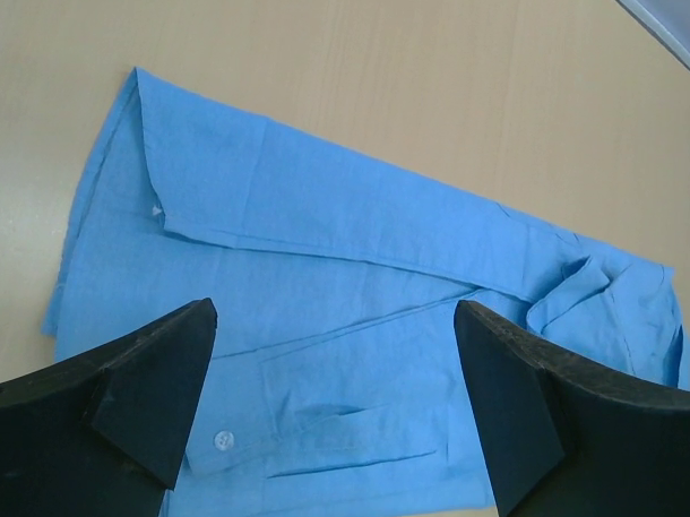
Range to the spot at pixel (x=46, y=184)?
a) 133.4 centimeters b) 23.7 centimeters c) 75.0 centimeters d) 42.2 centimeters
b
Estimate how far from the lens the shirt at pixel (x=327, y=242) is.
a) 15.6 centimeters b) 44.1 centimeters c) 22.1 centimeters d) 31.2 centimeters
d
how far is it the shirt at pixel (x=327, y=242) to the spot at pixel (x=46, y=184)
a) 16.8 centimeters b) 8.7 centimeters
a
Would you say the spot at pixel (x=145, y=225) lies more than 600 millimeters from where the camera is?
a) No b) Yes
a
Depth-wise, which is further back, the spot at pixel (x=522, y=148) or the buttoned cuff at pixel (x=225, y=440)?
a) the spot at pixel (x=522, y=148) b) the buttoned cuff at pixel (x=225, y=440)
a
